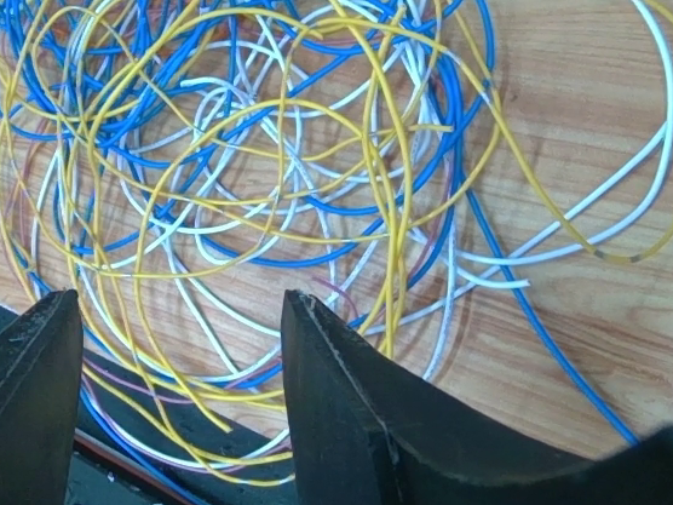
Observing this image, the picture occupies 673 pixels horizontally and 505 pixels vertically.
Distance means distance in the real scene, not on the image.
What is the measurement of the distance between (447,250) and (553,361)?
1.65 inches

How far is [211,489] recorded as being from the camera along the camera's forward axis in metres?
0.276

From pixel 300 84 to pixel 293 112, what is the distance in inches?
0.40

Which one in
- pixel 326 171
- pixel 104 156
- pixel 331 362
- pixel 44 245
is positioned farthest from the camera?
pixel 44 245

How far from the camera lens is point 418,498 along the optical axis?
6.6 centimetres

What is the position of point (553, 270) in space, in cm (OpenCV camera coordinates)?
(5.9, 0.5, 23.4)

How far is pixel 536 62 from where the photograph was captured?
0.785ft

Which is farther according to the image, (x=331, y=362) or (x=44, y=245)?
(x=44, y=245)

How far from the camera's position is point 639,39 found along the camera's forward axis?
9.05 inches

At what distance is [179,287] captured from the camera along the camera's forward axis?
0.915ft

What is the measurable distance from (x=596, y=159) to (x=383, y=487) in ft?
0.577

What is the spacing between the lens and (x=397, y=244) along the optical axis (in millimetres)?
225

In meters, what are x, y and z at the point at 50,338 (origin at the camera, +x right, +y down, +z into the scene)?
(-0.044, 0.013, 0.115)

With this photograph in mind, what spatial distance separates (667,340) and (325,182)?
0.345ft

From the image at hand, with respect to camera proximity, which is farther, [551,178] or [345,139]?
[345,139]

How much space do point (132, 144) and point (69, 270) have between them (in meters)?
0.054

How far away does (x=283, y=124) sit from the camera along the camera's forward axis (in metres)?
0.261

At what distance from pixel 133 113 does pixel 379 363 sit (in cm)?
18.7

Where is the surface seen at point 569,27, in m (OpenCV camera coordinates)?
(0.065, -0.064, 0.237)

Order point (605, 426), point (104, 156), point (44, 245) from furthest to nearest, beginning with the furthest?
point (44, 245) > point (104, 156) > point (605, 426)

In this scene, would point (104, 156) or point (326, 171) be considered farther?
point (104, 156)

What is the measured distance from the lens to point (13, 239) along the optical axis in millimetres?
310

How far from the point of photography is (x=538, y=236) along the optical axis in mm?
234
